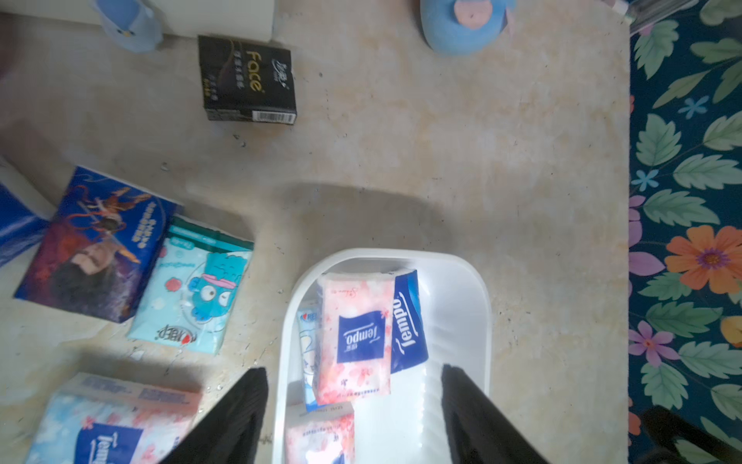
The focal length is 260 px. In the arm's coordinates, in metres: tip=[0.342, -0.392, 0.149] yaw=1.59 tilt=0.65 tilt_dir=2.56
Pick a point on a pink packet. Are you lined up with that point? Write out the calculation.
Pink packet: at (353, 333)
Going straight down, the gripper lands at: (316, 328)
Offset right in the picture ≈ 0.022 m
Offset up in the picture ≈ -0.004 m
Picture right, in the arm's axes = (cos(yaw), sin(yaw)) = (cos(1.59), sin(1.59)) = (-0.019, 1.000)
Picture up, in the arm's axes = (-sin(yaw), cos(yaw)) = (-1.000, -0.019)
Move = offset right × picture right + offset up × picture up = 0.022 × (-0.019, 1.000) + (-0.004) × (-1.000, -0.019) = (0.004, 0.022) m
New position = tip + move = (0.342, -0.392) + (0.004, 0.022) = (0.346, -0.370) m
Distance to move = √(0.004² + 0.022²) = 0.022 m
Lined up (within 0.02 m)? 0.022 ≥ 0.02, so no
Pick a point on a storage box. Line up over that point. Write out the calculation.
Storage box: at (479, 289)
Going straight down, the gripper lands at: (316, 328)
Offset right in the picture ≈ 0.128 m
Offset up in the picture ≈ 0.015 m
Picture right, in the arm's axes = (cos(yaw), sin(yaw)) = (cos(1.59), sin(1.59)) = (-0.019, 1.000)
Picture up, in the arm's axes = (-sin(yaw), cos(yaw)) = (-1.000, -0.019)
Move = offset right × picture right + offset up × picture up = 0.128 × (-0.019, 1.000) + 0.015 × (-1.000, -0.019) = (-0.017, 0.128) m
New position = tip + move = (0.342, -0.392) + (-0.017, 0.128) = (0.325, -0.264) m
Distance to move = √((-0.017)² + 0.128²) = 0.129 m
Lined up to begin with (within 0.02 m)? 0.129 ≥ 0.02, so no
